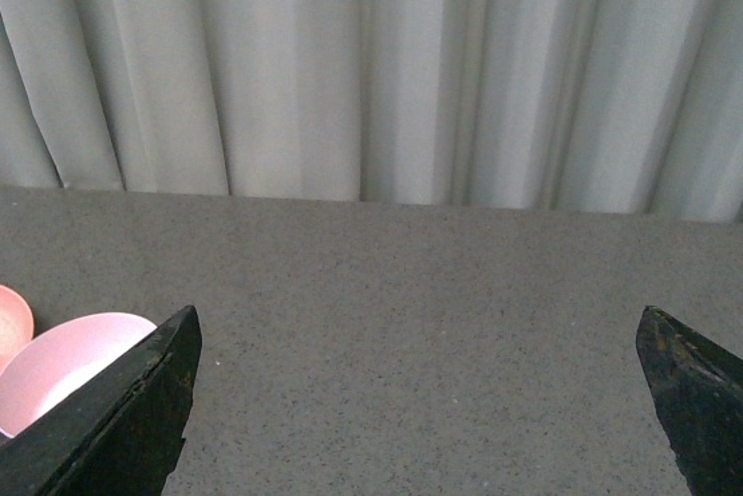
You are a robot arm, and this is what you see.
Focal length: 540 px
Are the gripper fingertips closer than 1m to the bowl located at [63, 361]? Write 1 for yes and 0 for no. 1
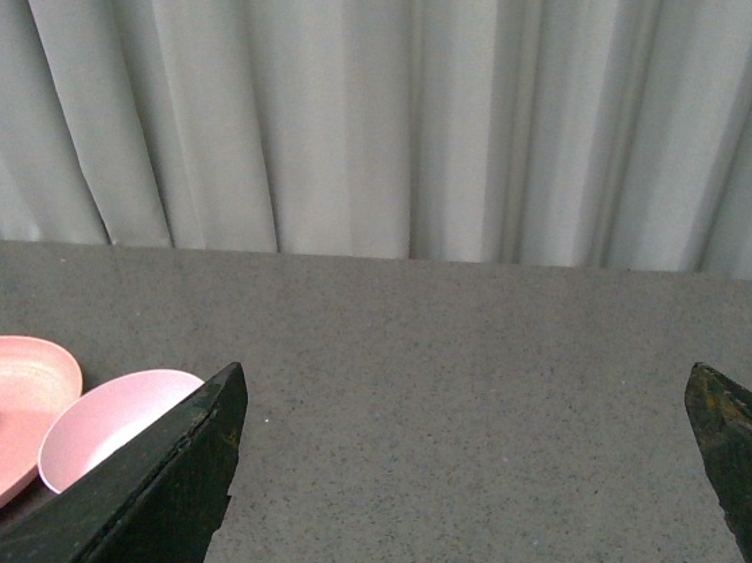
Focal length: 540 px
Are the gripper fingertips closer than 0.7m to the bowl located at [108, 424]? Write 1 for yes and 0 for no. 1
